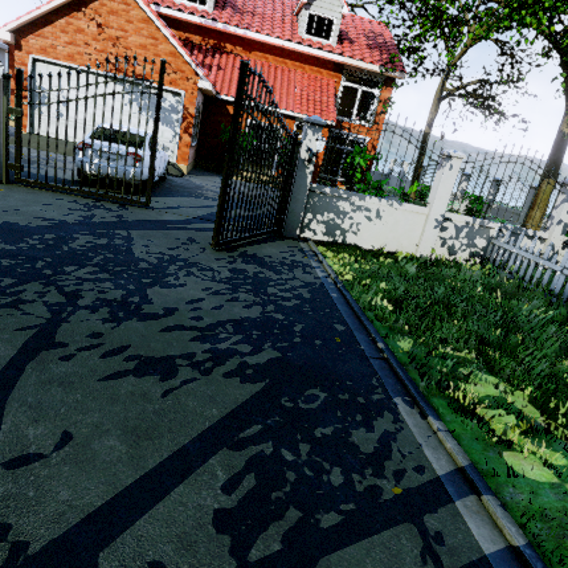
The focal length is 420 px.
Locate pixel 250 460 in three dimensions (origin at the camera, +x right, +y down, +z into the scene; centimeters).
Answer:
(-21, 115, 278)

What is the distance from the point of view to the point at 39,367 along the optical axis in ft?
10.6

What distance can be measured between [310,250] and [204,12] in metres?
16.1

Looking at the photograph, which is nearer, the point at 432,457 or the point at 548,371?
the point at 432,457

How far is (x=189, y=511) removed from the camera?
7.62ft

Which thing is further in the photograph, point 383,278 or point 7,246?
point 383,278

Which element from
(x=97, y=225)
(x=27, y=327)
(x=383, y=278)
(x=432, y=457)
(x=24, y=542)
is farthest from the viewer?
(x=383, y=278)

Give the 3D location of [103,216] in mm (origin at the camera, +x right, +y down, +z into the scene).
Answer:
(-3304, -1247, 7825)

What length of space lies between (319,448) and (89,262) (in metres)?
3.95

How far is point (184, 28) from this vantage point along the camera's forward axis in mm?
19731

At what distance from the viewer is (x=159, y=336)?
406 centimetres

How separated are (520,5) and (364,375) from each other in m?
11.8

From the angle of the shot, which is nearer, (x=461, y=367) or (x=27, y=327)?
(x=27, y=327)

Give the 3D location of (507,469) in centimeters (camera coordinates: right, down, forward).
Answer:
(169, 139, 318)

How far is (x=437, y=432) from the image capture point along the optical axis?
11.6 ft

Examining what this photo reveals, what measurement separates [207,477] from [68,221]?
5.85 metres

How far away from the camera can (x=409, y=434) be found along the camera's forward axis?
346 centimetres

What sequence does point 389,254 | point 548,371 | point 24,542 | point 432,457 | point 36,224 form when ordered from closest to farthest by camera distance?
point 24,542, point 432,457, point 548,371, point 36,224, point 389,254

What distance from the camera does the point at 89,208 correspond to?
8158 mm

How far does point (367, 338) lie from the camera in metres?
5.15

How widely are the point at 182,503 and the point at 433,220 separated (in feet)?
29.6

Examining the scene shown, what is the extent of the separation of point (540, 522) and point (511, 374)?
2.40 m

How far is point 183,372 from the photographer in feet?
11.7
